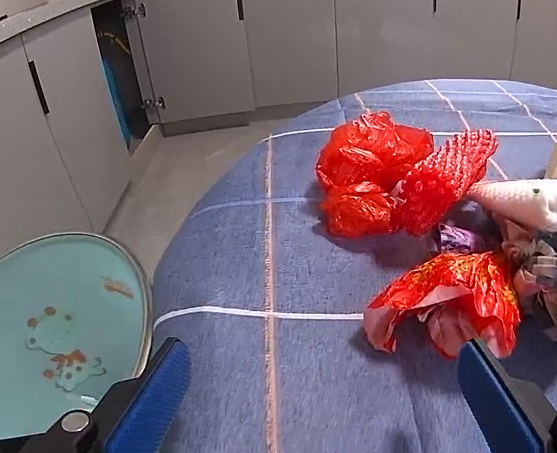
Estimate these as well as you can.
Please compute the straight-line distance between the blue checked tablecloth @ (x=324, y=267) and the red foil wrapper @ (x=450, y=299).
[A] 7.4 cm
[B] 33.9 cm
[C] 12.3 cm
[D] 20.4 cm
A

is the red foil wrapper @ (x=450, y=299) nearer to camera compared to the blue checked tablecloth @ (x=324, y=267)
[A] Yes
[B] No
A

Do you think the teal enamel bin @ (x=39, y=331) or point (x=183, y=319) is closer to the camera?
[A] point (x=183, y=319)
[B] the teal enamel bin @ (x=39, y=331)
A

Please determine how far apart the teal enamel bin @ (x=39, y=331) and point (x=243, y=270) are.
[A] 49.4 cm
[B] 25.7 cm
B

Any idea how far point (x=478, y=151) is from point (x=377, y=100)?
[A] 37.6 cm
[B] 17.4 cm
B

closest to cam between point (x=272, y=216) and point (x=453, y=328)?
[A] point (x=272, y=216)
[B] point (x=453, y=328)
B

Point (x=478, y=151) and point (x=377, y=100): which of them is farther from the lens?
[A] point (x=478, y=151)
[B] point (x=377, y=100)
B

